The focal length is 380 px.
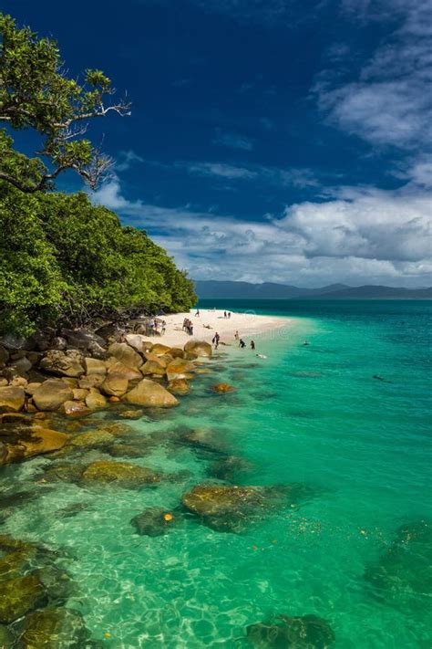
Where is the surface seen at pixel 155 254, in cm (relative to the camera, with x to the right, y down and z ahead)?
(-1261, -1460, 7869)

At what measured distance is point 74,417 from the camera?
19.3 m

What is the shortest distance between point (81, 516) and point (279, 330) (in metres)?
66.4

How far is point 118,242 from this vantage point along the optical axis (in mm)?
38719

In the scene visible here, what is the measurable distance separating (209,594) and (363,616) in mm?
3354

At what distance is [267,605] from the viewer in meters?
8.36

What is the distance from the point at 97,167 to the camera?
1223 centimetres

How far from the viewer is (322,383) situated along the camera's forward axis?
99.0ft

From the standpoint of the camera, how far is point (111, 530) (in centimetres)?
1057

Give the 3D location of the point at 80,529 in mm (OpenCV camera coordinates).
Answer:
(-3780, 5727, 10562)

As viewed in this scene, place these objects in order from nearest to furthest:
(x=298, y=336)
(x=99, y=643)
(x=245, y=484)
1. (x=99, y=643)
2. (x=245, y=484)
3. (x=298, y=336)

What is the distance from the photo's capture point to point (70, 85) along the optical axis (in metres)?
11.4

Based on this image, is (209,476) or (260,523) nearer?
(260,523)

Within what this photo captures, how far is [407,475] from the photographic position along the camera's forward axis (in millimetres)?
14688

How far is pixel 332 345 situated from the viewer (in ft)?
182

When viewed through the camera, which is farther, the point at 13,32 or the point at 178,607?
the point at 13,32

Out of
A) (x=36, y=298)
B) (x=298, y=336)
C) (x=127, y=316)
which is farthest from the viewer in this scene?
(x=298, y=336)

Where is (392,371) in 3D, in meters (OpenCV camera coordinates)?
(16.49, 4.43, 35.38)

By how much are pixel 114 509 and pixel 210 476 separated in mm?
3762

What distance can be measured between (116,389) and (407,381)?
23675 mm

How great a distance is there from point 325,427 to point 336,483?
6.24 m

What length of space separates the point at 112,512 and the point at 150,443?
5.17 metres

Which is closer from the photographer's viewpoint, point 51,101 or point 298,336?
point 51,101
